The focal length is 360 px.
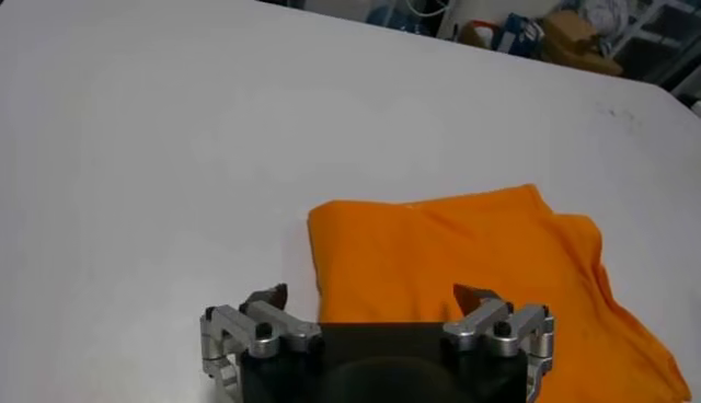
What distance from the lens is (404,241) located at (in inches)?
11.23

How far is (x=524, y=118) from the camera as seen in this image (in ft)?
1.705

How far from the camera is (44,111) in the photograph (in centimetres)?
27.3

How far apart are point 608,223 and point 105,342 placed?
0.487m

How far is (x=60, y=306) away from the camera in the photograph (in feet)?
0.645

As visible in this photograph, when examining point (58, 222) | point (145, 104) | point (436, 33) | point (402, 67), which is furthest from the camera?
point (436, 33)

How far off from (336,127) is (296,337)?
253 mm

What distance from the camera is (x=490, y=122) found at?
48.2 cm

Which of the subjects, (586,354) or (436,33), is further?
(436,33)

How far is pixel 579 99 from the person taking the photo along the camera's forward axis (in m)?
0.643

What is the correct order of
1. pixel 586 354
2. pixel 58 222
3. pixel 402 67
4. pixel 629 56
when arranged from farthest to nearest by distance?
pixel 629 56, pixel 402 67, pixel 586 354, pixel 58 222

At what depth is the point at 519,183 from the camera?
0.410 meters

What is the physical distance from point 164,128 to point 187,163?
44 mm

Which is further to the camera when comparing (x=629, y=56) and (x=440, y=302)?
(x=629, y=56)

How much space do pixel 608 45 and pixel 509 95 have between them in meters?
2.412

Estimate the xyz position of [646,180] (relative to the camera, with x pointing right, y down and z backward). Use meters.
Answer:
(0.428, -0.036, -0.520)

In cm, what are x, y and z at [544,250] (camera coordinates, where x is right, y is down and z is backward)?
(17.3, 4.1, -32.3)

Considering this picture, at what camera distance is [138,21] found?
38.0 cm

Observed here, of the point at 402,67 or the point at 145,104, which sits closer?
the point at 145,104

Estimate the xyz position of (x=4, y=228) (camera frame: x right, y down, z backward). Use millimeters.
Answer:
(-208, 14, -213)

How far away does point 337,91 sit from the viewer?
41.3 centimetres

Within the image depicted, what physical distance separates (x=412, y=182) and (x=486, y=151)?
135 mm

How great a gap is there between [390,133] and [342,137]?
0.061m
